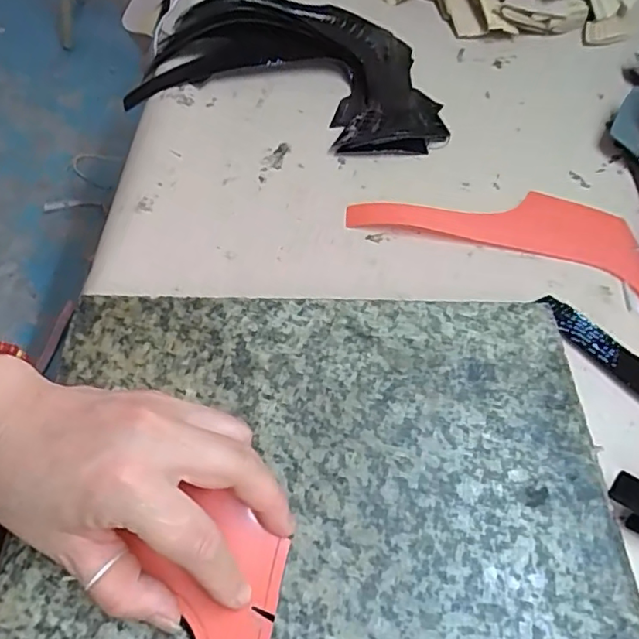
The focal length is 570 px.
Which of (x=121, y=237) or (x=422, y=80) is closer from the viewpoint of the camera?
(x=121, y=237)

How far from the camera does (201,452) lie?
0.245 meters

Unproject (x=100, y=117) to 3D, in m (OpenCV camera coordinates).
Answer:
(-0.608, -0.560, 1.584)

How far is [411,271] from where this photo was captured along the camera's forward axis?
1.365 ft

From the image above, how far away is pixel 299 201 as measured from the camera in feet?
1.457

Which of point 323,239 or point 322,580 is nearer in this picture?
point 322,580

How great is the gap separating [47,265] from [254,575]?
3.982 feet

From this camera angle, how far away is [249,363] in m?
0.335

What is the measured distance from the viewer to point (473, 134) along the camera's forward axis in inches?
19.37

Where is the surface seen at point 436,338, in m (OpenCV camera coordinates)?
(0.072, 0.011, 0.350)

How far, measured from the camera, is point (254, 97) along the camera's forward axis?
0.518 m

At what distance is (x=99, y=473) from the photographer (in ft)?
0.726

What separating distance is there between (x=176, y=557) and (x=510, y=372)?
0.211 m

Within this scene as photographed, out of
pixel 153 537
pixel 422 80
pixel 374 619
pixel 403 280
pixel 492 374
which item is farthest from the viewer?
pixel 422 80

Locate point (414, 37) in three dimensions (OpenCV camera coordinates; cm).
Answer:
(9.7, -28.8, 57.6)

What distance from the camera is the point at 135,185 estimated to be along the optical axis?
44.0cm

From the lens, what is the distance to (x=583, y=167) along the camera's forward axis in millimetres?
481

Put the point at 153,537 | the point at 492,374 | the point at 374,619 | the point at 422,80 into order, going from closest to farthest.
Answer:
1. the point at 153,537
2. the point at 374,619
3. the point at 492,374
4. the point at 422,80

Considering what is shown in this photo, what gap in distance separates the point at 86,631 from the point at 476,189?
1.285 ft

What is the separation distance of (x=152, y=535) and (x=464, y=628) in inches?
5.79

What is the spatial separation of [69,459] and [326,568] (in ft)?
0.422

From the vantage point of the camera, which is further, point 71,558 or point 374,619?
point 374,619
